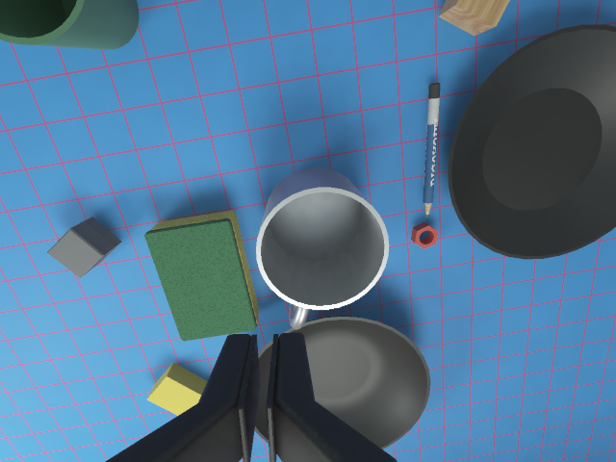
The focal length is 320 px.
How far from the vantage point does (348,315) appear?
1.033ft

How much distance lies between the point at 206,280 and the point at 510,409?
372 millimetres

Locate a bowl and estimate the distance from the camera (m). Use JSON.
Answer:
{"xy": [359, 376], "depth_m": 0.337}

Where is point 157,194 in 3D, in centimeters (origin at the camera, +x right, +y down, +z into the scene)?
(-12.5, -3.0, 26.6)

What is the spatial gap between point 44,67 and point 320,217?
0.231 metres

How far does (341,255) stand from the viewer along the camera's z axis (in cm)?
28.3

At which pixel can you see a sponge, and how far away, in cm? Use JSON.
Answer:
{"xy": [204, 274], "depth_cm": 26.1}

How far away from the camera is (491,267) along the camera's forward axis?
304 millimetres

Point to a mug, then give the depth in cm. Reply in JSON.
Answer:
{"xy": [320, 243], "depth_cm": 28.3}

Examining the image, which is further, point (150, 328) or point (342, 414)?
point (342, 414)

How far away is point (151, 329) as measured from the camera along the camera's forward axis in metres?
0.310

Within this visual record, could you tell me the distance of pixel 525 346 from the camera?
0.338 metres

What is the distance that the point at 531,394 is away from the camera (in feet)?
1.189

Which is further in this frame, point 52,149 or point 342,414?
point 342,414

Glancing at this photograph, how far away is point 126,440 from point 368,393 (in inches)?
10.79

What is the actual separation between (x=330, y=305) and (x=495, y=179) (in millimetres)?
178

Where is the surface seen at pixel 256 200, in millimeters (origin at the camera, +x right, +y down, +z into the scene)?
(-44, -26, 271)

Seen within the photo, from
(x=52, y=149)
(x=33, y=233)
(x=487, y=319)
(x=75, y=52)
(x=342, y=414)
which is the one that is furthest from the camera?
(x=342, y=414)

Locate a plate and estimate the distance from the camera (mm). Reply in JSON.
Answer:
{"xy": [541, 147], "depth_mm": 263}

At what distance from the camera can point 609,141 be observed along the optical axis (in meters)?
0.261

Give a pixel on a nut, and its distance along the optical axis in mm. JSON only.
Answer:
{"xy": [428, 240], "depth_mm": 285}

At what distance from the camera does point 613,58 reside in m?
0.230

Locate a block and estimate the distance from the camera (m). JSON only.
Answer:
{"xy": [84, 246], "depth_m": 0.246}
